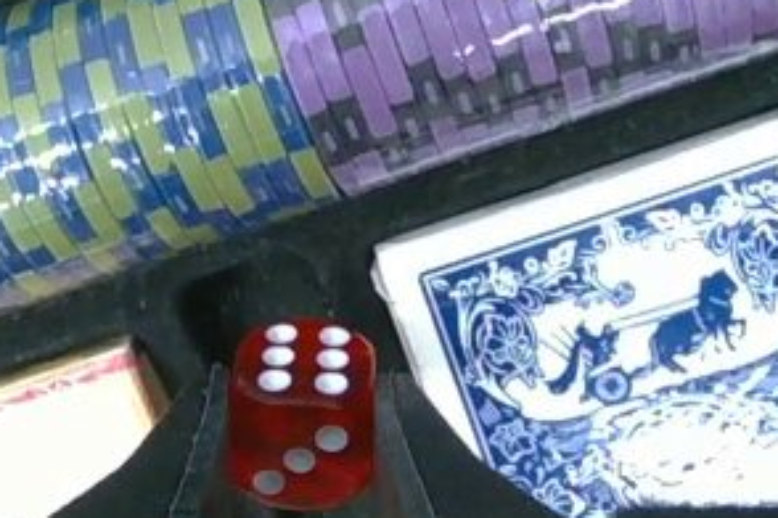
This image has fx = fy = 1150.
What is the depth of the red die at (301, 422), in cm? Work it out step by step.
True span ≈ 2.3 cm
Edges: (301, 318), (301, 511)
Span in pixels = 511 − 318 = 193 px
Distance from the camera = focal length × true span / span in pixels = 1150 × 2.3 / 193 = 13.7 cm
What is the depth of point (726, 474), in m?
0.163
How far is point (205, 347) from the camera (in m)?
0.168
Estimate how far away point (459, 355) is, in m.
0.163
